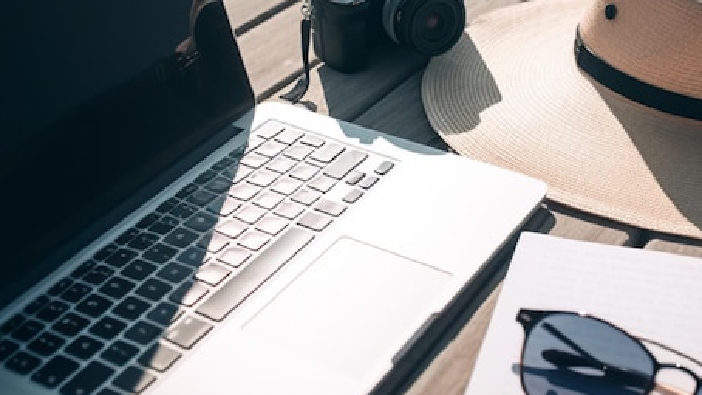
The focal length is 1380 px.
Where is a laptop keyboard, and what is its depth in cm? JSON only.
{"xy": [183, 268], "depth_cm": 71.4}
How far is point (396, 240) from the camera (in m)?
0.739
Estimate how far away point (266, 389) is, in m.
0.653
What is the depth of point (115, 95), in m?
0.753
